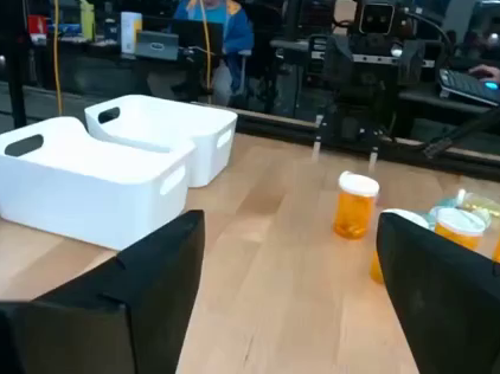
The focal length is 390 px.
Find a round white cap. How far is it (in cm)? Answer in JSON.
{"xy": [456, 219], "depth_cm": 38.5}
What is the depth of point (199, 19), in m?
2.501
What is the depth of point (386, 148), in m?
0.726
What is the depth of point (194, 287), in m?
0.092
